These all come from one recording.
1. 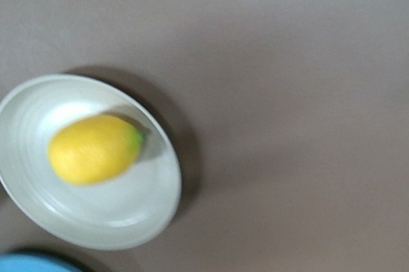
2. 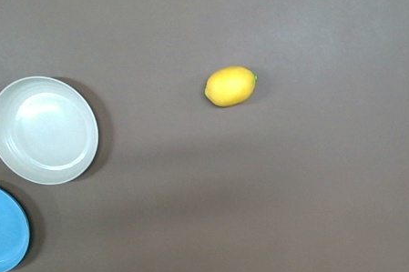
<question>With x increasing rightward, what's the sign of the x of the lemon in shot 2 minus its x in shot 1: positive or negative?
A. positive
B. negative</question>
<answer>A</answer>
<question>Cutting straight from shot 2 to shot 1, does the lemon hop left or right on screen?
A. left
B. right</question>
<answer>A</answer>
